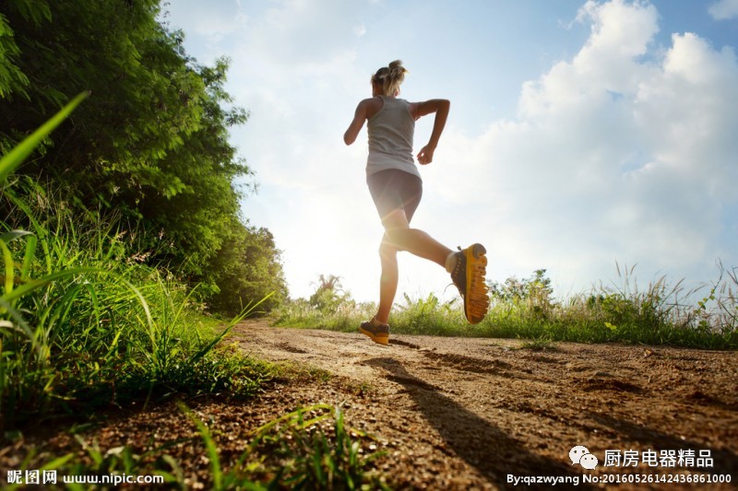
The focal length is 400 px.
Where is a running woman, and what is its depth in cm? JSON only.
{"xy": [407, 195], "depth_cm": 221.3}
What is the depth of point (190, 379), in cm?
109.3
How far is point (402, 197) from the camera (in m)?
2.193
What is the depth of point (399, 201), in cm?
215.4
